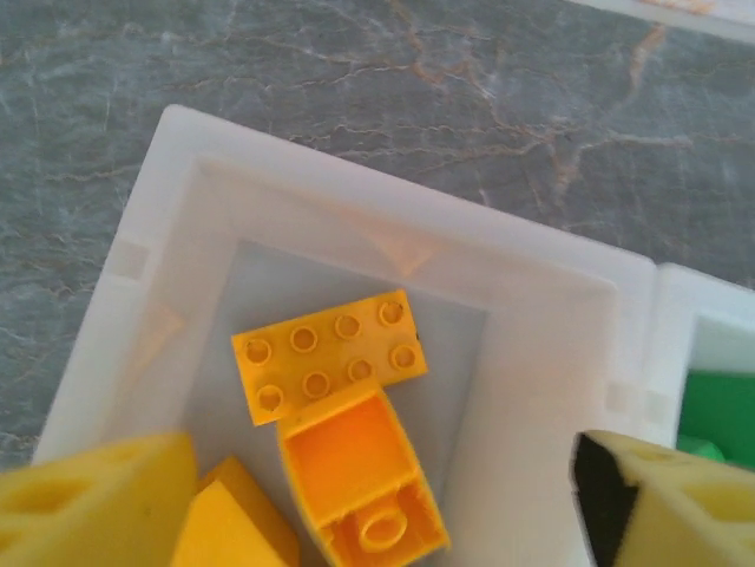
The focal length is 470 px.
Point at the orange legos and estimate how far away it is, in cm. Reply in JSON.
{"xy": [330, 354], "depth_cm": 15.7}
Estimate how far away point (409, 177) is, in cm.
18.9
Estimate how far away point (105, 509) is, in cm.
7.0
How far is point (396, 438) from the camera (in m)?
0.128
